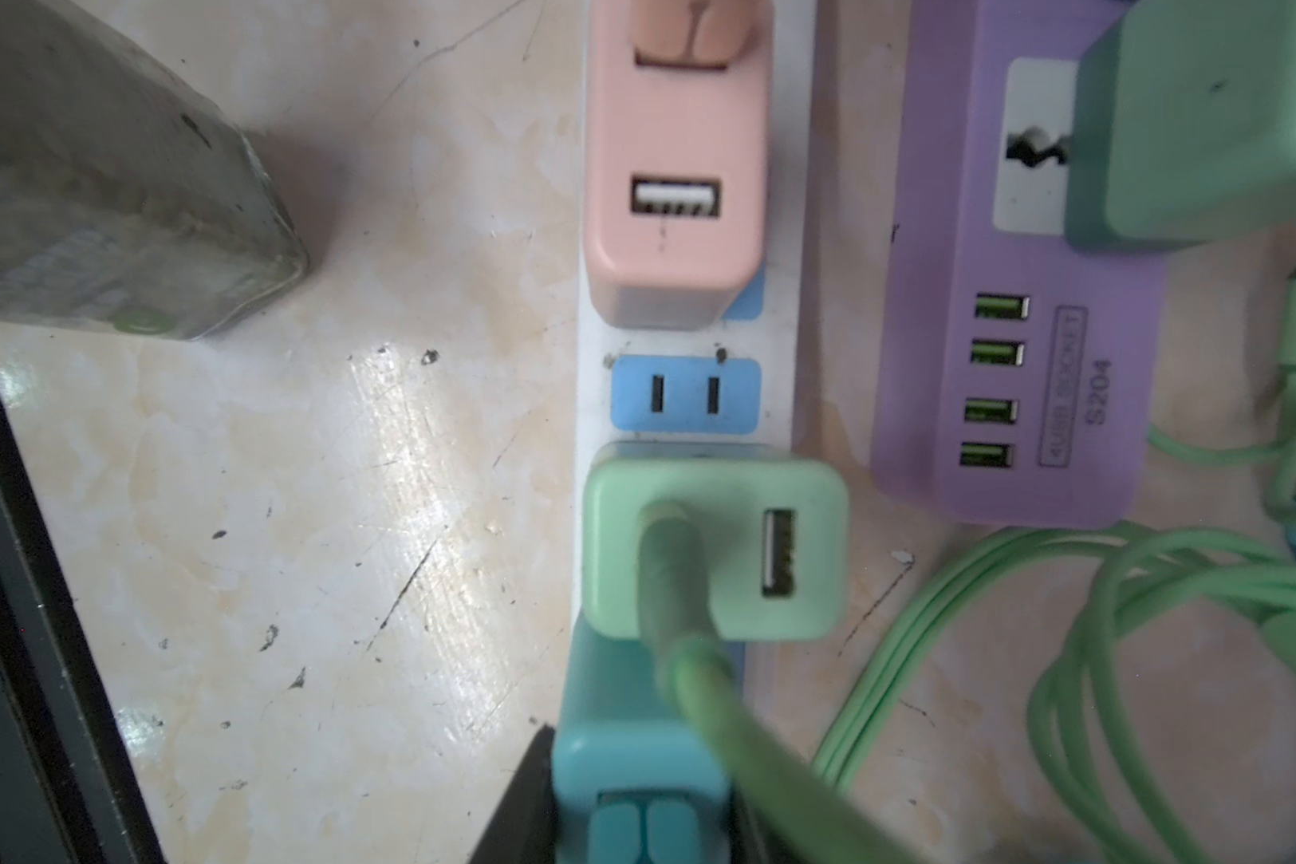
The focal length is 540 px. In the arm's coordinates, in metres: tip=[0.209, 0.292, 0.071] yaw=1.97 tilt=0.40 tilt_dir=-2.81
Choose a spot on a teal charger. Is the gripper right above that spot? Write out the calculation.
Teal charger: at (626, 738)
Spot straight below the gripper: (635, 752)
Error right in the picture ≈ -0.002 m
Error up in the picture ≈ 0.016 m
Picture right, in the arm's axes = (cos(yaw), sin(yaw)) = (cos(1.97), sin(1.97)) = (-0.389, 0.921)
Picture up, in the arm's axes = (-sin(yaw), cos(yaw)) = (-0.921, -0.389)
Move = error right × picture right + error up × picture up = -0.002 × (-0.389, 0.921) + 0.016 × (-0.921, -0.389) = (-0.014, -0.008) m
Goal = tip + move = (0.209, 0.292) + (-0.014, -0.008) = (0.195, 0.284) m
Length of the move = √((-0.014)² + (-0.008)²) = 0.016 m
Lined up (within 0.02 m)? 0.016 < 0.02, so yes
